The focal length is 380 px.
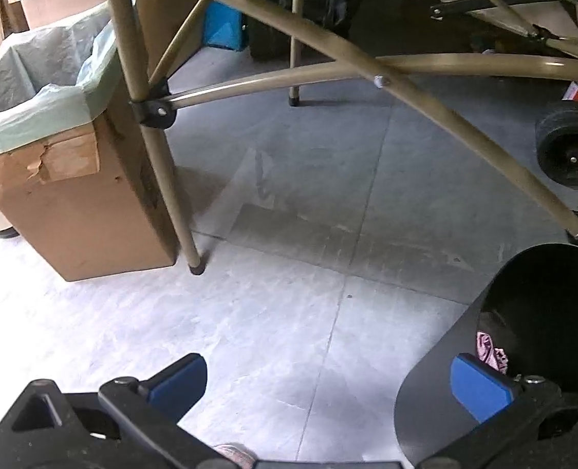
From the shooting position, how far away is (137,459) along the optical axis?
0.057 metres

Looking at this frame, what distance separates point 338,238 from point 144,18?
610 millimetres

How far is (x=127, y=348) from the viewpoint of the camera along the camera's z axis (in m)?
0.506

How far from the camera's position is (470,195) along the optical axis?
65.1 centimetres

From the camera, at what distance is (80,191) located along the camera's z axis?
0.401 metres

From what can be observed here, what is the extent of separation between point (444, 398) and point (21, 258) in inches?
28.05

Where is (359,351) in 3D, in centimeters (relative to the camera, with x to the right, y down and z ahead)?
(9.6, 16.0, 50.1)

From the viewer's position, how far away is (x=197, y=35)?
891mm

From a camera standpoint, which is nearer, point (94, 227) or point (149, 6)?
point (94, 227)

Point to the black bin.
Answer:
[538,331]

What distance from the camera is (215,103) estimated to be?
0.797 meters

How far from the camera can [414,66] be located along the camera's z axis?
0.683 feet

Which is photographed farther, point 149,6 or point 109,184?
point 149,6

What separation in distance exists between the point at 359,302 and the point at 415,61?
39.3 cm

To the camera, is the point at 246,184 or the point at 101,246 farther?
the point at 246,184

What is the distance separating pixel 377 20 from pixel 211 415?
1.132m

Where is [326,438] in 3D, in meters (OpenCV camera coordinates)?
(0.043, 0.259, 0.437)

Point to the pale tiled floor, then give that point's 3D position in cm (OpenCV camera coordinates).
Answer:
(307, 279), at (2.7, 6.7, 56.4)

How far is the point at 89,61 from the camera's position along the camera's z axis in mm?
298
